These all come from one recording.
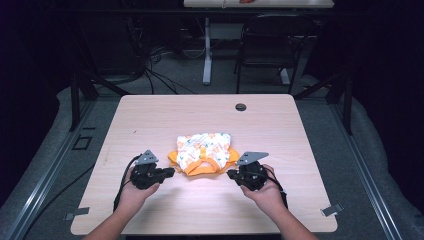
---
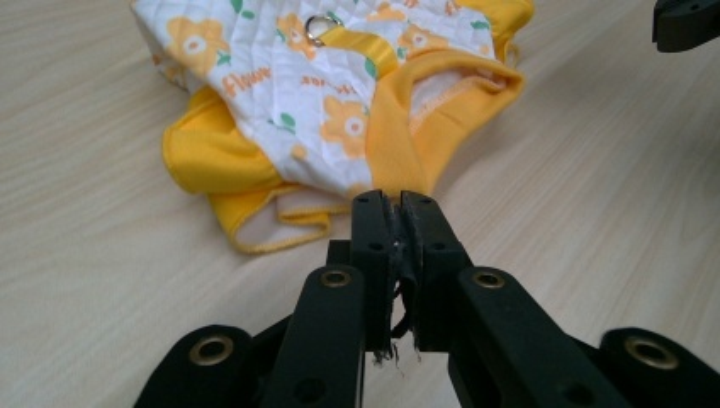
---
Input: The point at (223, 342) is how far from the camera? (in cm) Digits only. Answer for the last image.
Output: 6.1
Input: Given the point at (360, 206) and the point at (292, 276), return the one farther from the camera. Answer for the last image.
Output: point at (292, 276)
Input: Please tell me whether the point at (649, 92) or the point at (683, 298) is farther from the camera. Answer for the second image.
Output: point at (649, 92)
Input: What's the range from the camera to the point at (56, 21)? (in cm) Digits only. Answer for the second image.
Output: 21.4
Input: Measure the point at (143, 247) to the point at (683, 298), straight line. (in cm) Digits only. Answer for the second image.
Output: 26.2
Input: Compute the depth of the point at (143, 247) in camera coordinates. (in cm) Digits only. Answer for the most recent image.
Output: 15.5
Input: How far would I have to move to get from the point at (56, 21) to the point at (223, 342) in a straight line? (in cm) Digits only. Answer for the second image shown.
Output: 25.3
